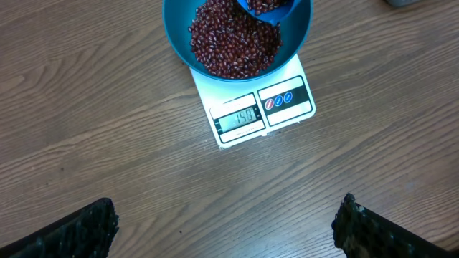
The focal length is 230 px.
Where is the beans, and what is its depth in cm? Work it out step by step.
Position in the image: (229, 43)
Opposite edges: (193, 20), (270, 64)
Size in the image = sqrt((270 - 193)^2 + (64 - 20)^2) = 89 px
True size: about 12.0 cm
Depth = focal length * true size / size in the image = 230 * 12.0 / 89 = 31.0 cm
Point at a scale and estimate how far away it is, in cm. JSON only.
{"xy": [287, 97], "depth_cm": 33.7}
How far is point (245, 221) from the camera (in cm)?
35.0
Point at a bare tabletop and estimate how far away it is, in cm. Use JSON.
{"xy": [85, 107], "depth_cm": 36.2}
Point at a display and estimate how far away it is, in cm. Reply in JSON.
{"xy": [239, 117], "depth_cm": 33.9}
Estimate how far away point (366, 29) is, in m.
0.357
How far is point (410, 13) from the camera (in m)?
0.357
